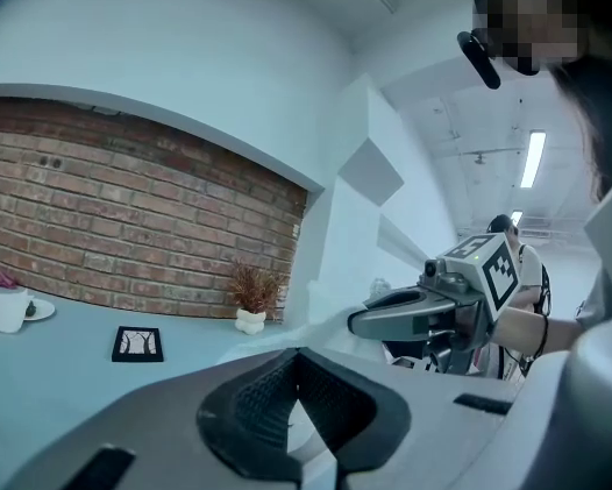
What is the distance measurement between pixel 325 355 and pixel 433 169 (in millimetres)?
3074

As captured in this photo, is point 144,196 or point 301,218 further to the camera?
point 301,218

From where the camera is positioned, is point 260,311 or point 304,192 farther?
point 304,192

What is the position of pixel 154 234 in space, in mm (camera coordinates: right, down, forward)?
(-522, -48, 488)

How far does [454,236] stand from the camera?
308.0 cm

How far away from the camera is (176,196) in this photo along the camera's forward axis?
537 mm

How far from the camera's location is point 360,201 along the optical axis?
897 millimetres

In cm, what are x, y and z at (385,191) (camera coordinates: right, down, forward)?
(44.9, -30.6, 94.6)

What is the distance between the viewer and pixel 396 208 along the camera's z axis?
1.279m

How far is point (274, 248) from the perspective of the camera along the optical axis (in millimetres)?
802

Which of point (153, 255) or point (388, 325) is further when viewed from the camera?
point (153, 255)

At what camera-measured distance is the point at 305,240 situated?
2.782 feet

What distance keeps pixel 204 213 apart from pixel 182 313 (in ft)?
1.282

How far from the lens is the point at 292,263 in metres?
0.868

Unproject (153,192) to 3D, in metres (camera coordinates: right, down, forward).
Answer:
(-0.527, -0.197, 0.483)

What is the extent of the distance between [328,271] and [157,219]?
27.49 inches

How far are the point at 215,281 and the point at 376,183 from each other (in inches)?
35.40

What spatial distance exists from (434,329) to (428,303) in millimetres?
27

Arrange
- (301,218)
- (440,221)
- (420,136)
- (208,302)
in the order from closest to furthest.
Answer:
(208,302) → (301,218) → (420,136) → (440,221)

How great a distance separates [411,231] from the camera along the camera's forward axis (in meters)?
1.496

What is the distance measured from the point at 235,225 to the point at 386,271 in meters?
1.376

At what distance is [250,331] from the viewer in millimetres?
552

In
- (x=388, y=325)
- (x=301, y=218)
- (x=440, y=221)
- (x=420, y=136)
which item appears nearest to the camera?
(x=388, y=325)
